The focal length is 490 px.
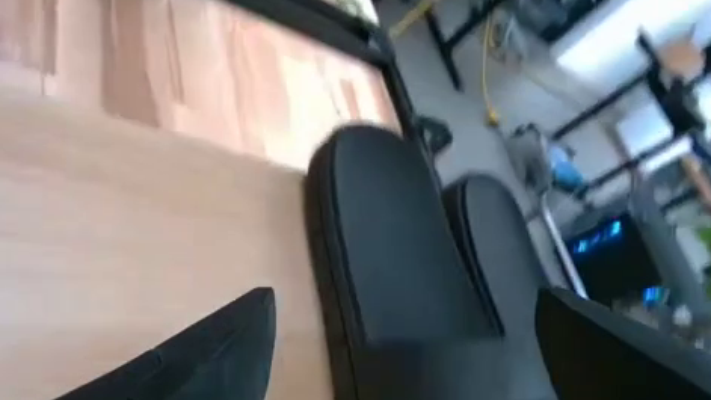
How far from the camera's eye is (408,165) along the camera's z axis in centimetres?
29.5

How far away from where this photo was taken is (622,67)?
14.347 feet

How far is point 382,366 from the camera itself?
0.199 m

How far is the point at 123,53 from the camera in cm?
43.4

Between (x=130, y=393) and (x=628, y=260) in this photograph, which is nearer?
(x=130, y=393)

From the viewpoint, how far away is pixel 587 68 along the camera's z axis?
453.9 cm

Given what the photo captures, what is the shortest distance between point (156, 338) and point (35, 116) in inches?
3.74

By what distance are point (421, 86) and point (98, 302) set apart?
2.934 meters

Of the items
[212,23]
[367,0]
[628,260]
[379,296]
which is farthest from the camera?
[628,260]

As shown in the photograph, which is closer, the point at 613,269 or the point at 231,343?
the point at 231,343

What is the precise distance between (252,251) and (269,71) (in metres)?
0.387

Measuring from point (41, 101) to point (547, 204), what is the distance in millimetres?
3432

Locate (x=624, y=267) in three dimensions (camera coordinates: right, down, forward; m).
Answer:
(1.508, 0.381, 2.681)

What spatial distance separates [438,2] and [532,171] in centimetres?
158.4

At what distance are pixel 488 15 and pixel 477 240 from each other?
3687mm

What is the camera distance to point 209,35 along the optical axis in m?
0.525

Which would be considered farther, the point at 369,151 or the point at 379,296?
the point at 369,151

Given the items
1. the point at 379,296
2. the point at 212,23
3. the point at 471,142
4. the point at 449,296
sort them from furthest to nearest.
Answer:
the point at 471,142
the point at 212,23
the point at 449,296
the point at 379,296

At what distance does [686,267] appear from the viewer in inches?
95.97

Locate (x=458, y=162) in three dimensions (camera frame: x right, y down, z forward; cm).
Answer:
(58.1, -21.1, 276.3)

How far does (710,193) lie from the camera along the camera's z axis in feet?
9.215

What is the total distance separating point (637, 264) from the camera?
2640mm

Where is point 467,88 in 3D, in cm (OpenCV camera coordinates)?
(78.3, -77.7, 343.7)
